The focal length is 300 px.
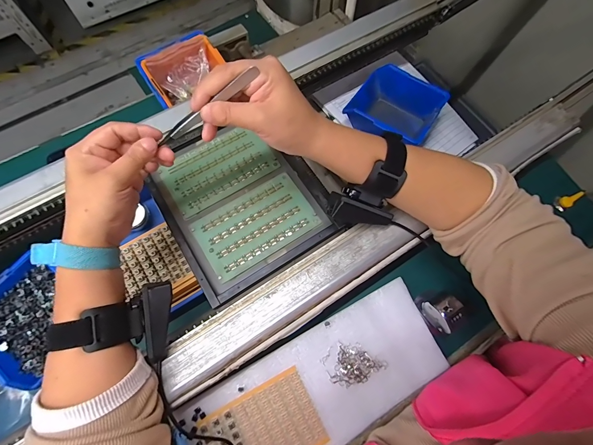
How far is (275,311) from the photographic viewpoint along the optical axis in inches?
12.55

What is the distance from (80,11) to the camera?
5.116ft

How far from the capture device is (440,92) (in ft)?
1.592

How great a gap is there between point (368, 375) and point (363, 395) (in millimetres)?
22

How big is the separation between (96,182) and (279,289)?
199mm

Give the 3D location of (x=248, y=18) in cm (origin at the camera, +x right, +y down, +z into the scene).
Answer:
(-15.0, -63.0, 92.5)

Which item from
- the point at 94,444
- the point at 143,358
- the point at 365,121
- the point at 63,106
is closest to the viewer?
the point at 94,444

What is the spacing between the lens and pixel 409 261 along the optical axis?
0.420m

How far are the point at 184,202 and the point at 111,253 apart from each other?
11.7 centimetres

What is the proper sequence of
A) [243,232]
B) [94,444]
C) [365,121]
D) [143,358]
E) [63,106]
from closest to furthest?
1. [94,444]
2. [143,358]
3. [243,232]
4. [365,121]
5. [63,106]

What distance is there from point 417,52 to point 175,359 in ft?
4.791

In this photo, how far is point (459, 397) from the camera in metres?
0.250

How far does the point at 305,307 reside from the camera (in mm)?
324

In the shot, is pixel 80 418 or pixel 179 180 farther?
pixel 179 180

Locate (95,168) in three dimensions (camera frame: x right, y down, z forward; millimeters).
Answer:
(-173, -47, 257)

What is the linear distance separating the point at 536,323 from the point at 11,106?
6.883 feet

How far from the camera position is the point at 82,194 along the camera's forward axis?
0.250 metres

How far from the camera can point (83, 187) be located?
0.819ft

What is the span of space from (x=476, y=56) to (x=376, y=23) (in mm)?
913

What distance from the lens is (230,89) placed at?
0.242 meters

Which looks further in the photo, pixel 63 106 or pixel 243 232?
pixel 63 106

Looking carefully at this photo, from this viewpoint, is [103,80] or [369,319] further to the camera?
[103,80]

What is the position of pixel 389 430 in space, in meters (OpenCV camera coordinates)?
(0.091, 0.203, 0.291)
